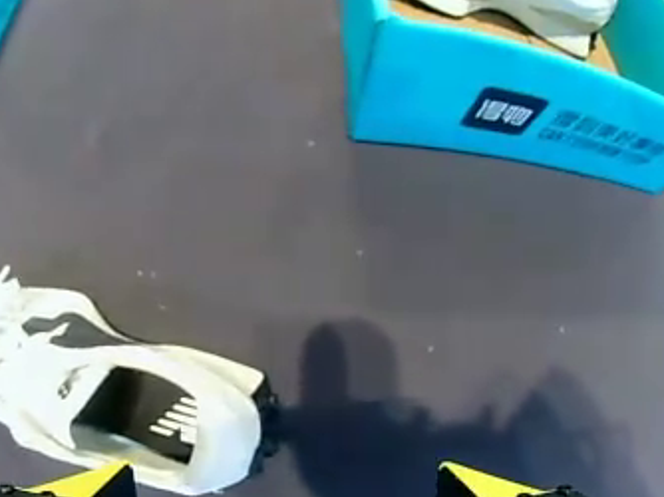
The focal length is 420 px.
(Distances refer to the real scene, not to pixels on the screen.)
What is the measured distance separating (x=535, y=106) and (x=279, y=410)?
0.971 feet

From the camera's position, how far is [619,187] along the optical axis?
0.372 m

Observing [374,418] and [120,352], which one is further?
[374,418]

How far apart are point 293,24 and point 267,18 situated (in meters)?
0.028

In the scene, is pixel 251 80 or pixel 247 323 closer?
pixel 247 323

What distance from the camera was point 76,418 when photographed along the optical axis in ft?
0.597

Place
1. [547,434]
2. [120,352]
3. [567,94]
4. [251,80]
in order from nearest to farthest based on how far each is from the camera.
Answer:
[120,352] < [567,94] < [547,434] < [251,80]

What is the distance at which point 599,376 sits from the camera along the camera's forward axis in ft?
1.037

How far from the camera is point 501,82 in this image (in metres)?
0.255

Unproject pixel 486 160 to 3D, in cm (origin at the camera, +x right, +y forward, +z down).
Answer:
(13.9, 35.7, -8.3)

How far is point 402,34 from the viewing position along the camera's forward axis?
22.1 centimetres

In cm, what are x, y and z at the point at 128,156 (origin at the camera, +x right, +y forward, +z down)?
(-17.2, 32.7, -8.6)

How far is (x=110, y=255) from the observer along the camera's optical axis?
0.303 meters

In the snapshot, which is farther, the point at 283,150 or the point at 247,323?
the point at 283,150

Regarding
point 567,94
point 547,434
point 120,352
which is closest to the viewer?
point 120,352

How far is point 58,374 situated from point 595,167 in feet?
1.532

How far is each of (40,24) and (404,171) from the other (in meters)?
0.460

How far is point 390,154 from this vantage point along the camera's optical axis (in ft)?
1.140

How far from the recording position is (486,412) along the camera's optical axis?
29.8 cm

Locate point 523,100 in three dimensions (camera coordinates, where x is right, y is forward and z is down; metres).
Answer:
(0.140, 0.271, -0.112)

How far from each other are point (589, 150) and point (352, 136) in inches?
8.43

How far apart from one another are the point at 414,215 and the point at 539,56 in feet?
0.533

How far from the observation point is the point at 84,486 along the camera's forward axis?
0.079 metres
